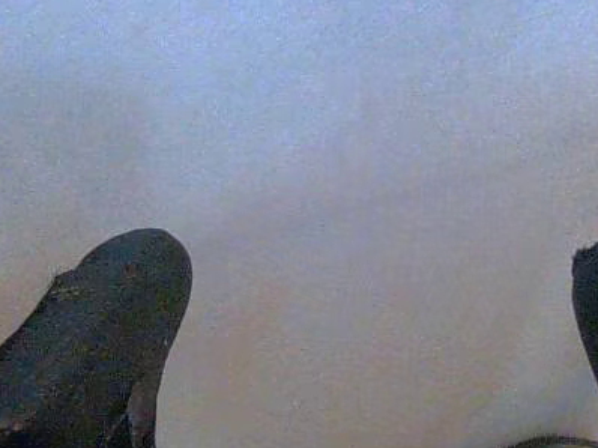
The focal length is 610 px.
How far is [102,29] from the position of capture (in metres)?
0.22

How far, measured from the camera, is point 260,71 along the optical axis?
25.1 centimetres

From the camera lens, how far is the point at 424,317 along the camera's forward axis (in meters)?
0.42

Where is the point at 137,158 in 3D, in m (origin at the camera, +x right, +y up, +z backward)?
(-0.068, 0.028, -0.264)

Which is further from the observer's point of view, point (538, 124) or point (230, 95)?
point (538, 124)

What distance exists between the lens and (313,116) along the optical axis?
27.4 cm

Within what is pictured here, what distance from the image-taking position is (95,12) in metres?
0.22

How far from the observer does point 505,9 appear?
0.864ft

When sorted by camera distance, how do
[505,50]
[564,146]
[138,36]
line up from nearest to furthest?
[138,36] < [505,50] < [564,146]

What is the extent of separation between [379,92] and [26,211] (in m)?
0.16

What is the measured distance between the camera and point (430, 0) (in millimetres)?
249

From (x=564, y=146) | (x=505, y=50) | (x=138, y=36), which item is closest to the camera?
(x=138, y=36)

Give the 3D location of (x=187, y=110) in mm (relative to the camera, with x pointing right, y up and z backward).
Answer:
(-46, 47, -255)

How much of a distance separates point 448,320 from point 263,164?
0.22 m

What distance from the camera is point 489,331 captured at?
462 millimetres

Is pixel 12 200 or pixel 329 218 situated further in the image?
pixel 329 218

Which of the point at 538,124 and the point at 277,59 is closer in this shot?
the point at 277,59

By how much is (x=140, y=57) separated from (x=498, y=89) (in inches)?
6.63

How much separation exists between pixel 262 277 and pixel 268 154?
0.09 meters

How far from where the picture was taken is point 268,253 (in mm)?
330

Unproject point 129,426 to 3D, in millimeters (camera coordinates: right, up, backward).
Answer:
(-20, -25, -76)

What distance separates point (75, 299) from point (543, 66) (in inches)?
10.83

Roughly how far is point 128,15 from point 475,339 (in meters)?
0.35
